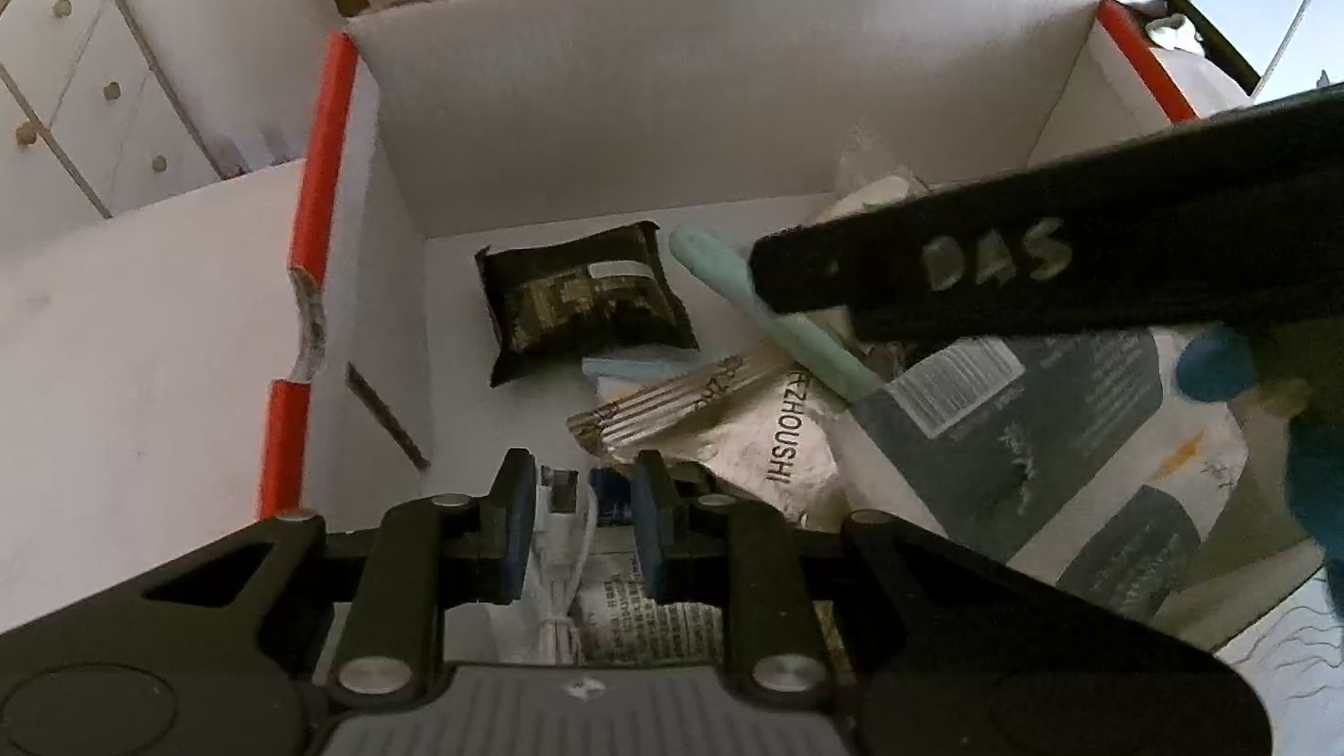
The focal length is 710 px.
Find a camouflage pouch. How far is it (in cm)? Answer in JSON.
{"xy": [581, 303], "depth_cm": 22.8}
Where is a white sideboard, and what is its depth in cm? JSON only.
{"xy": [73, 67], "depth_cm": 61.5}
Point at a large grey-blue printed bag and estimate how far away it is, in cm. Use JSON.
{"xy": [1062, 444], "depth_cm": 12.8}
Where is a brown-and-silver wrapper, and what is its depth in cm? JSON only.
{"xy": [742, 416], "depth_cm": 18.6}
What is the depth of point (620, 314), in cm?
22.7
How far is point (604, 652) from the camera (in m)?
0.172
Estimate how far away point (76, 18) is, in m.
0.621
